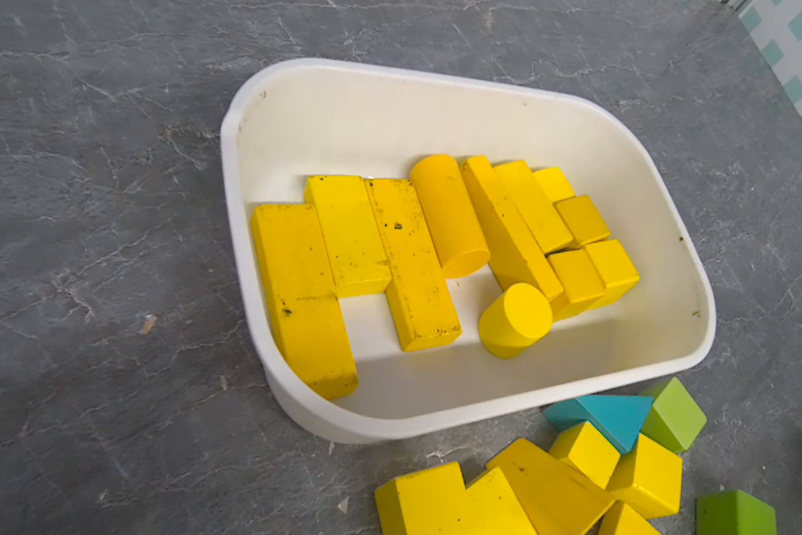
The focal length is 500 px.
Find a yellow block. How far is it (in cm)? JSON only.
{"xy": [420, 302], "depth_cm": 24.9}
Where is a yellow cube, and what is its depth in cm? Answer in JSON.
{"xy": [425, 506], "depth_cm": 20.0}
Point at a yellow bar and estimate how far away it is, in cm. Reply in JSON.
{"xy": [301, 302], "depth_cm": 22.3}
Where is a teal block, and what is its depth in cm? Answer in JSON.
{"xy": [617, 413], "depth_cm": 26.2}
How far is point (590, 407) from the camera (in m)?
0.257
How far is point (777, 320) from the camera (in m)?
0.408
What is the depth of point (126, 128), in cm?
24.3
